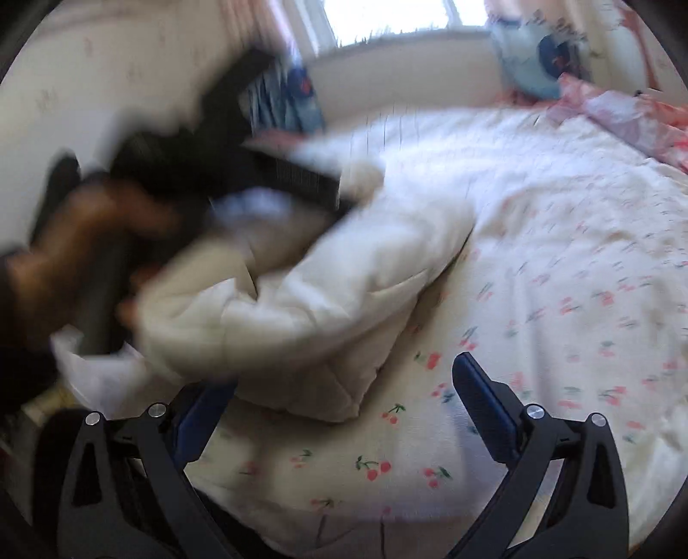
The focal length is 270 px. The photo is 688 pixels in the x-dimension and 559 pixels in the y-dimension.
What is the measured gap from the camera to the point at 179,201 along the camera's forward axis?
104mm

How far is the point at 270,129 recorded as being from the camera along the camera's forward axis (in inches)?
43.02

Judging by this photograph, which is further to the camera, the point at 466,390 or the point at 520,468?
the point at 466,390

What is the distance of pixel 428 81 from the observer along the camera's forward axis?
0.904 meters

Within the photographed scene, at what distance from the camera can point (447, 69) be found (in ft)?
2.768

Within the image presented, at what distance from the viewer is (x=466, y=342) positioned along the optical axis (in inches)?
5.24

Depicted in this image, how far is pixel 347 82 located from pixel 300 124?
0.306 metres

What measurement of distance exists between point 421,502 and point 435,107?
1.314 m

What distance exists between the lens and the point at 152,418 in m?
0.057

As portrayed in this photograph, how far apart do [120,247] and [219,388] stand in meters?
0.077

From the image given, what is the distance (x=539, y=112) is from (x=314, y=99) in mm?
908

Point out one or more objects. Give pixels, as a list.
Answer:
- jacket [327,292]

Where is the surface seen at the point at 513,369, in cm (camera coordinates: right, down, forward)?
(8.7, 4.6, 10.9)

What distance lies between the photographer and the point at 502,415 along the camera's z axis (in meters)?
0.069

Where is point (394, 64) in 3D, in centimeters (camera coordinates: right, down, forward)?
(23.3, -97.0, 88.7)

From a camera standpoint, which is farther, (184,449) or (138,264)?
(138,264)

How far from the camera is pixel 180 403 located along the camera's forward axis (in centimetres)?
6.9
